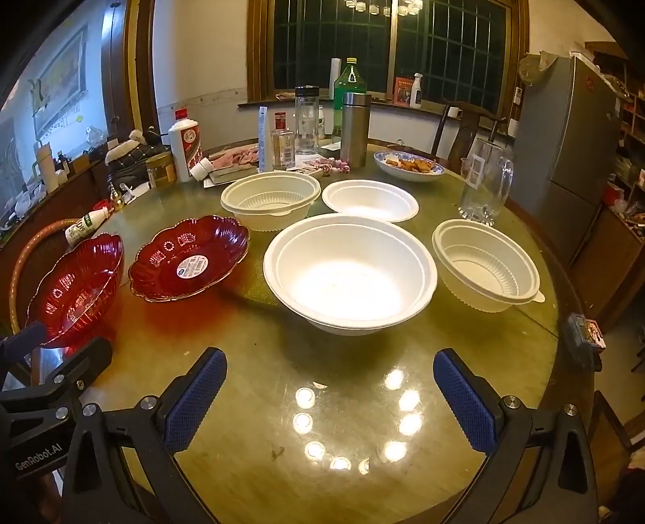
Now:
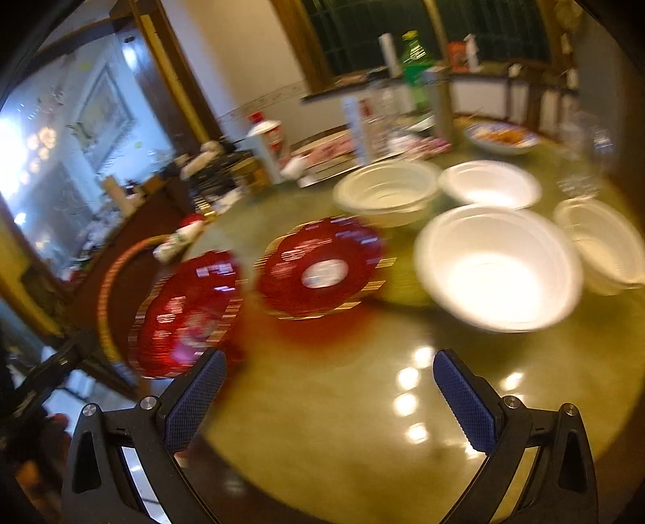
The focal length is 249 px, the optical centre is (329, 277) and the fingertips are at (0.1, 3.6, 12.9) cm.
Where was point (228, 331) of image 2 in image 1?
[99, 307]
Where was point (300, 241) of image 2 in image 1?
[178, 235]
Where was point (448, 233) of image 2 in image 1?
[302, 237]
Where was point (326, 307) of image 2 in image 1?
[182, 295]
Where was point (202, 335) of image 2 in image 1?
[82, 311]
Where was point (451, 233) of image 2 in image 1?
[307, 237]
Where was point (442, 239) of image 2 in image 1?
[294, 241]
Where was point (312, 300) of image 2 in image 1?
[175, 289]
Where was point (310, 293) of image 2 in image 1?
[175, 282]
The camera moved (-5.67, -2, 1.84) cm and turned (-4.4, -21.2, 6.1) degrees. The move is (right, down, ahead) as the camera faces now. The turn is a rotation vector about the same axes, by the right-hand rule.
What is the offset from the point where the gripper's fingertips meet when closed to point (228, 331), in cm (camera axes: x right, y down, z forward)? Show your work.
Match in image 1: (99, 307)
Lens distortion: too large to triangulate
Estimated depth: about 24.1 cm
Right of the camera: about -10.5 cm
Down from the camera: about 5.6 cm
Offset = (right, down, depth) - fingertips = (-10.5, 5.6, 24.1) - (0.1, 3.6, 12.9) = (-10.6, 2.0, 11.2) cm
Would closing now pinch that exact spot? no
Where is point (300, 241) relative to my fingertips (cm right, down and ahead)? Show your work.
Match in image 1: (178, 235)
Lens distortion: too large to triangulate
Estimated depth: about 33.2 cm
Right of the camera = (x - centre x) * depth / focal length = (300 - 329) * 33.2 / 249 = -3.9 cm
Down from the camera = (y - centre y) * depth / focal length = (241 - 277) * 33.2 / 249 = -4.8 cm
Offset = (right, down, depth) - fingertips = (-3.9, -4.8, 33.2) - (0.1, 3.6, 12.9) = (-4.0, -8.4, 20.3) cm
Would closing now pinch that exact spot? no
